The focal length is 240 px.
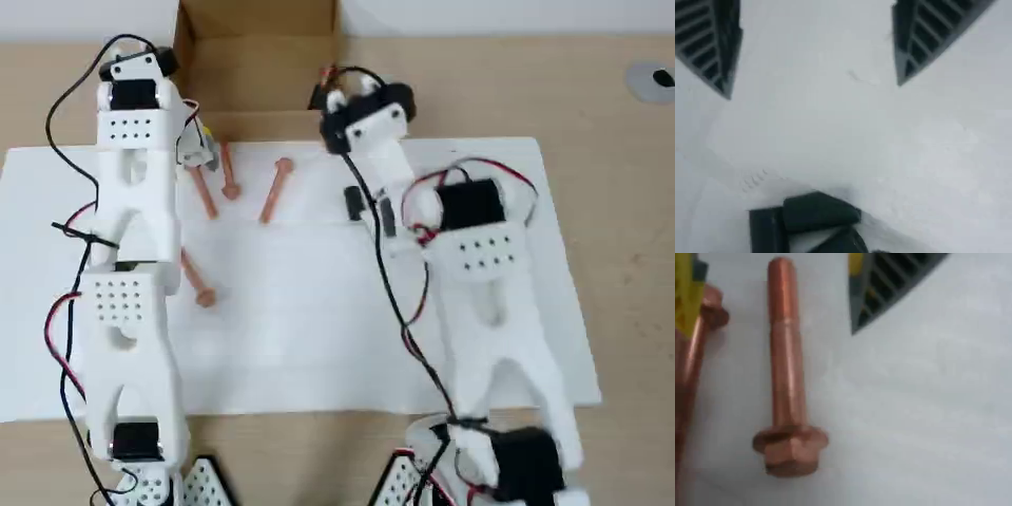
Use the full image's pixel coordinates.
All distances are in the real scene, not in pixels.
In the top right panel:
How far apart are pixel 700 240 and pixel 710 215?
0.095ft

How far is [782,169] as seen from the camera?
0.239 metres

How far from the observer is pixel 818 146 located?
0.237m

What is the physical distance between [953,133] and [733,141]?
219 mm

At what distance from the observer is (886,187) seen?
24.2 centimetres

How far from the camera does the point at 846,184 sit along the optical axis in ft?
0.791

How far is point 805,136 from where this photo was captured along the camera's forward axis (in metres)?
0.236

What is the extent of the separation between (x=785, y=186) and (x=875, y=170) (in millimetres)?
93

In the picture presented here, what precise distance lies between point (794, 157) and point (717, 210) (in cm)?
9.4

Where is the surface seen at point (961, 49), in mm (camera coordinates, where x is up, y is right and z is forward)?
(75, 108, 232)

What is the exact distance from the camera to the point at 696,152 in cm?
23.4

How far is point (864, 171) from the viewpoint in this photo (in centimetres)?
24.0

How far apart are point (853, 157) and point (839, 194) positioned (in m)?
0.040

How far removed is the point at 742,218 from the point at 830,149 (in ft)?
0.368

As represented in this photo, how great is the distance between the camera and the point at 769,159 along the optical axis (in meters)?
0.238

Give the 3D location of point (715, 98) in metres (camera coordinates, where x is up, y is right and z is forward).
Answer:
(0.028, -0.130, 0.231)

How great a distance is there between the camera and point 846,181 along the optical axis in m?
0.241

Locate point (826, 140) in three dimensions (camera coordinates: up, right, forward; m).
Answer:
(-0.013, -0.024, 0.237)
